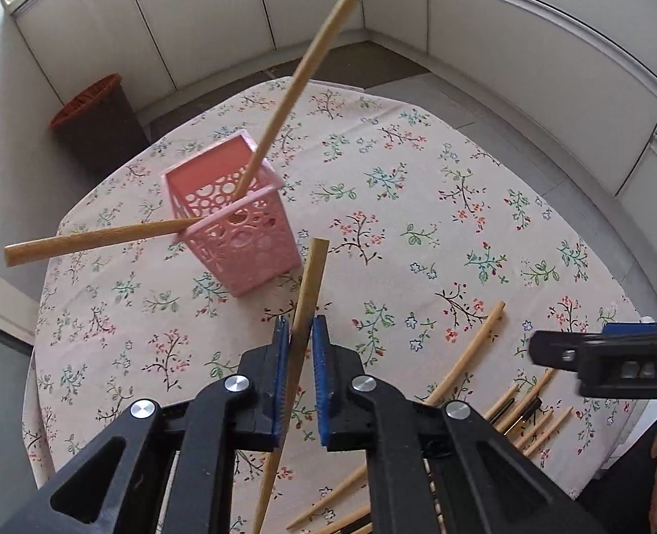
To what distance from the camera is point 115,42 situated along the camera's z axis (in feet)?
1.929

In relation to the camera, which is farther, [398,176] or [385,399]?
[398,176]

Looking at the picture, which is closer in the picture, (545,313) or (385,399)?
(385,399)

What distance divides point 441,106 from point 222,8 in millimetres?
790

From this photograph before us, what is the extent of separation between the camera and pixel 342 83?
34.45 inches

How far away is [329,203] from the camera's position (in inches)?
11.49

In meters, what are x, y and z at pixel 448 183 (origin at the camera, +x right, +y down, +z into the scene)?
(0.126, -0.085, 0.290)

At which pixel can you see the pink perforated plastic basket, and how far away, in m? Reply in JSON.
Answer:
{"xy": [234, 220], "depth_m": 0.184}

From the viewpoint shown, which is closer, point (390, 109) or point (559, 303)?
point (559, 303)

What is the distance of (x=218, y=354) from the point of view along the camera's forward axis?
23.0cm

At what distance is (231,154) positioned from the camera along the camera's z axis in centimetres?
21.4

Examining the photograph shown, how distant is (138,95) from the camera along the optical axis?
0.797 metres

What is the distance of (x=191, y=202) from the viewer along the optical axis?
0.720ft

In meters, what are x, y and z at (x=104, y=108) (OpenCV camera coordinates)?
(-0.596, -0.425, 0.567)

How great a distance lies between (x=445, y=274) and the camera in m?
0.244

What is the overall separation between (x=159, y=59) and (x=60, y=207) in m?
0.602

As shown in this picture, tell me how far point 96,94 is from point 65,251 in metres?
0.999

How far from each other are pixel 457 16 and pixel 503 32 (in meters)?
0.167
